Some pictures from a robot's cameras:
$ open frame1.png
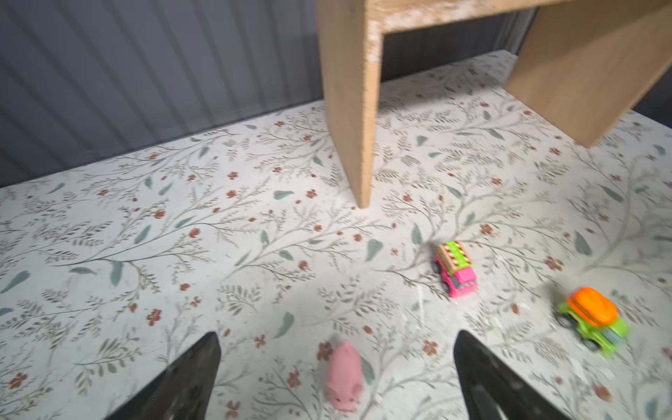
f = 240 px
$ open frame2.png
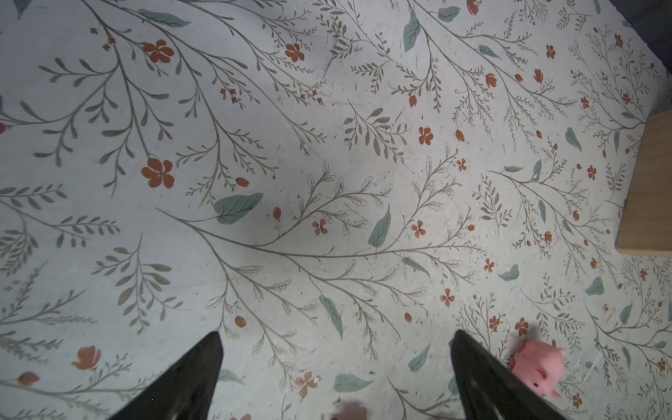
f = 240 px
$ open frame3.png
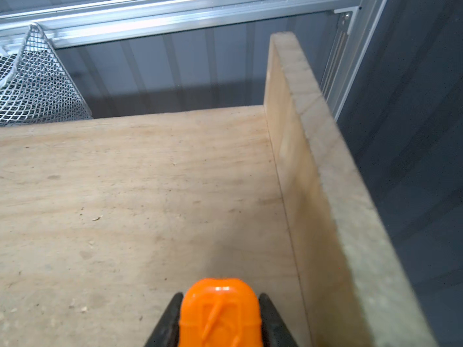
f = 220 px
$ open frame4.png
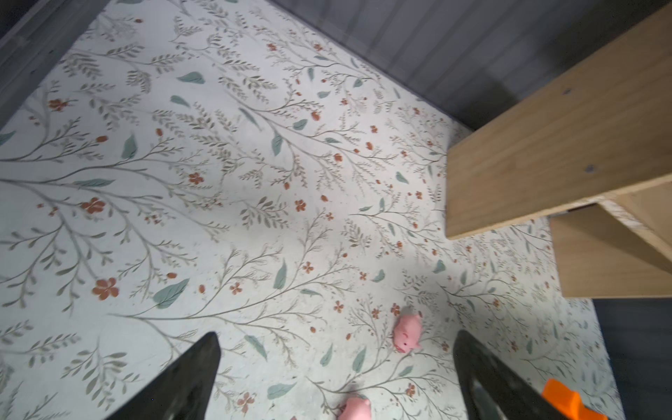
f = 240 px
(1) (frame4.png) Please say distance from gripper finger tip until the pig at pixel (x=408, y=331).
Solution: Something like 262mm.
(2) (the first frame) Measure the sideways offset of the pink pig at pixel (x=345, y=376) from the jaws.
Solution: It comes to 9mm to the right.
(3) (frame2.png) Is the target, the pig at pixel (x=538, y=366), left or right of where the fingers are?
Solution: I'm going with right.
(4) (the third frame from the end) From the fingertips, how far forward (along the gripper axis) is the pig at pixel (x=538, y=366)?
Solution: 62mm in the pointing direction.
